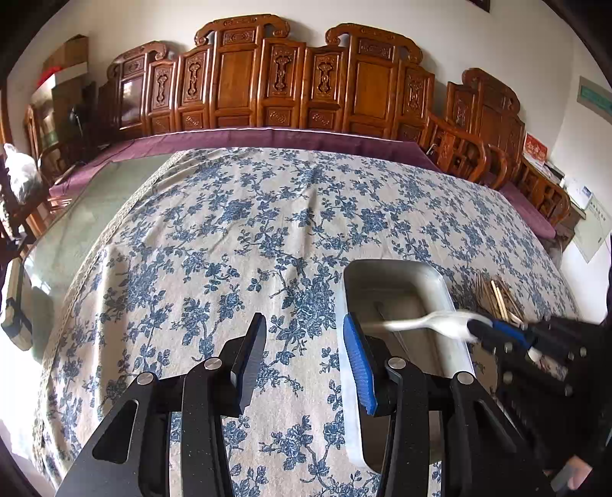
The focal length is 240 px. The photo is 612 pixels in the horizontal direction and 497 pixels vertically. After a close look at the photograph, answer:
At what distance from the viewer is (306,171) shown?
1.594ft

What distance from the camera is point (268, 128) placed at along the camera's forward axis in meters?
1.02

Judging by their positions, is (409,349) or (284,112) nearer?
(409,349)

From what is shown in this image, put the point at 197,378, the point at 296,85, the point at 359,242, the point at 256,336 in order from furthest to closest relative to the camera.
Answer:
the point at 296,85
the point at 359,242
the point at 256,336
the point at 197,378

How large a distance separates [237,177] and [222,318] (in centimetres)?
31.6

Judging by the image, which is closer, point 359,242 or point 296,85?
point 359,242

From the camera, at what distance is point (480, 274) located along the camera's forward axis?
323 millimetres

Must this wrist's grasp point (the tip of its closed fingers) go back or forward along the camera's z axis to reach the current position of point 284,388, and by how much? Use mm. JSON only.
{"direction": "forward", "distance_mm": 70}

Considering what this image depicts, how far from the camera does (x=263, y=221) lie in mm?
361

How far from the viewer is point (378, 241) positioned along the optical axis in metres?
0.35

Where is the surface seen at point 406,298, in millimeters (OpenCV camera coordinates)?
(129, 48, 278)

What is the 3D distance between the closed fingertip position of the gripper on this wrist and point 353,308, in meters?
0.14

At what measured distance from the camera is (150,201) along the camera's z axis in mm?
382

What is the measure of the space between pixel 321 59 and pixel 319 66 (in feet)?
0.15

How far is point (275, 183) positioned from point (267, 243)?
168mm

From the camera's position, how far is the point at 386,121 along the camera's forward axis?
103.1 centimetres

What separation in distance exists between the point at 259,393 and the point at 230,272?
15.5 centimetres

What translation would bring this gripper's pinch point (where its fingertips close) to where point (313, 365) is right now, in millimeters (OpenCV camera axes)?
(8, 70, 88)

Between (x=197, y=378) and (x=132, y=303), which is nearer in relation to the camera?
(x=197, y=378)

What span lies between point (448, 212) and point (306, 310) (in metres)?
0.39

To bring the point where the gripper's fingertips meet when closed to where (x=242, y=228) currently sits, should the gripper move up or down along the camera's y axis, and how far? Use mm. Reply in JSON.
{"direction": "up", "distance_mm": 83}

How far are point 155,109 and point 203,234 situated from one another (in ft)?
4.19

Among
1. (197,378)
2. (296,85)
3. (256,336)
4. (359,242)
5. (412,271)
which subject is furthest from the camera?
(296,85)

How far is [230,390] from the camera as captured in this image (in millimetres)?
66

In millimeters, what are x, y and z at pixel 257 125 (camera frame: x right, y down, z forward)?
(-248, -704, 1065)

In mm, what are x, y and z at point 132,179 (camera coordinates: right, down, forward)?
(-431, -201, 446)

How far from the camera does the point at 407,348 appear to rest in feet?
0.77
